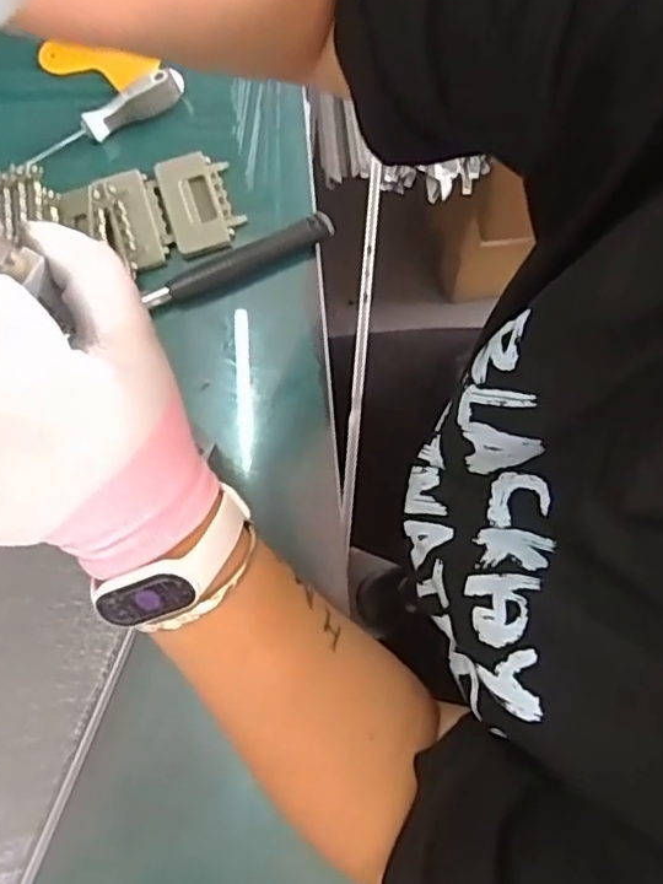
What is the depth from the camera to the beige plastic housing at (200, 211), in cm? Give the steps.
Edges: (185, 154), (216, 250)
True size across the line of sight ≈ 8.1 cm
Apparent size = √((216 - 185)² + (250 - 154)²) = 101 px
Focal length ≈ 710 px
Distance from the camera = focal length × true size / apparent size = 710 × 8.1 / 101 = 56.9 cm
